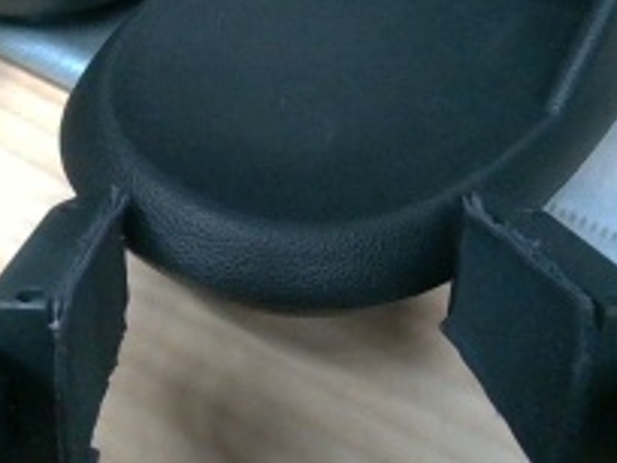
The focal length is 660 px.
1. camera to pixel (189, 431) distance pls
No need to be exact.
5 inches
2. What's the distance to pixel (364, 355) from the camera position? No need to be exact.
5 inches
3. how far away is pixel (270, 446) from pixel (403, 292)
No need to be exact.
2 inches
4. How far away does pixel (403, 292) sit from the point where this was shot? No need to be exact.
4 inches
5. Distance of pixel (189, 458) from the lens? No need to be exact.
5 inches
